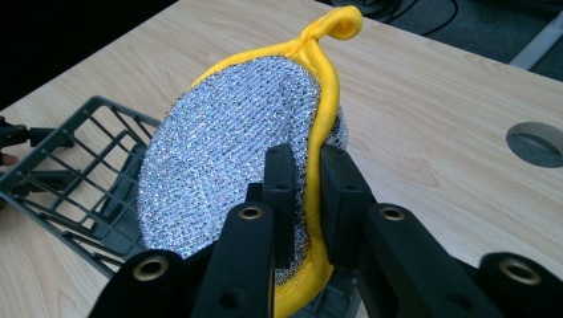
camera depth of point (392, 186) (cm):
25.0
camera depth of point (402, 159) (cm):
26.3
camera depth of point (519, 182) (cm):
23.4
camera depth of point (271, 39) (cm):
39.7
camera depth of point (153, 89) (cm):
38.0
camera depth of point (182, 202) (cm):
11.0
